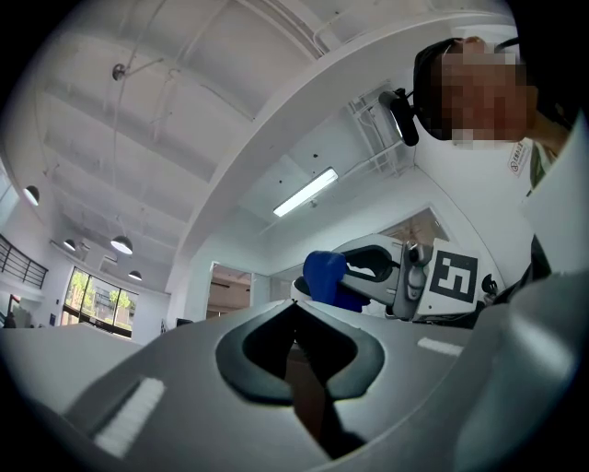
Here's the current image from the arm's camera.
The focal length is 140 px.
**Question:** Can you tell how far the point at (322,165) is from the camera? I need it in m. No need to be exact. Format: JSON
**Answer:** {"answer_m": 2.51}

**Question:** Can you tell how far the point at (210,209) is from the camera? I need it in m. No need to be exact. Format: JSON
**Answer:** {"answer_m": 1.13}

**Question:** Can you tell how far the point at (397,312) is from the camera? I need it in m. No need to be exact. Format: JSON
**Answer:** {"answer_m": 0.14}

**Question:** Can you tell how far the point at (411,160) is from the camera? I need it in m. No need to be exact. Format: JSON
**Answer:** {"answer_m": 1.97}

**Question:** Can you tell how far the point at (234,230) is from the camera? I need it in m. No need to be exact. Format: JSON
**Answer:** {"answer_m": 3.17}

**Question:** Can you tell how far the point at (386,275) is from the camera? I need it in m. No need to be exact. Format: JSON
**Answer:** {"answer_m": 0.17}

